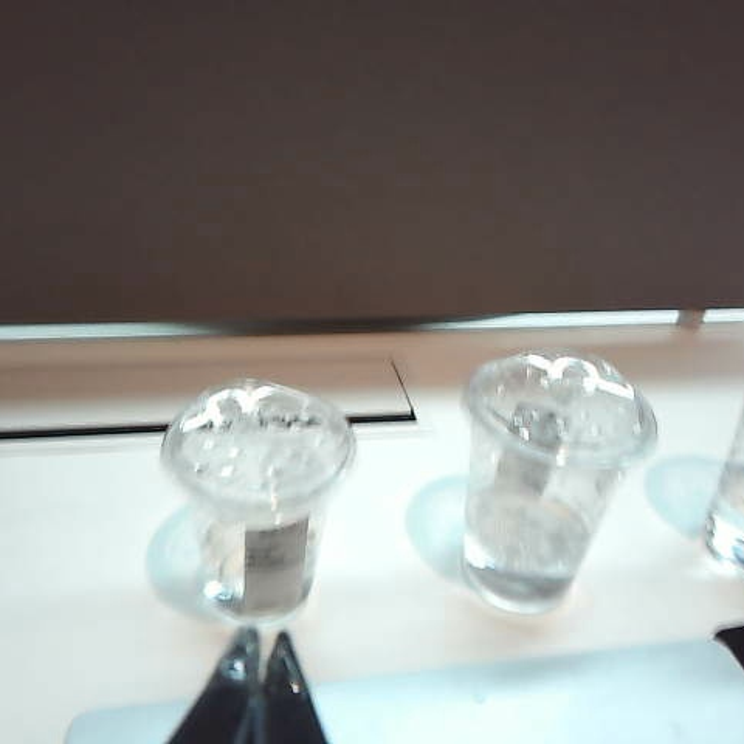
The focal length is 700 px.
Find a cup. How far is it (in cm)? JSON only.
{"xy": [261, 496], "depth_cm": 32.4}
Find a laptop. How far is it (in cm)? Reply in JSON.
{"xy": [445, 702], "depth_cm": 33.3}
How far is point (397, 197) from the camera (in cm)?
59.1
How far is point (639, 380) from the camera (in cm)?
63.5
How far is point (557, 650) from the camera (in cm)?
38.6
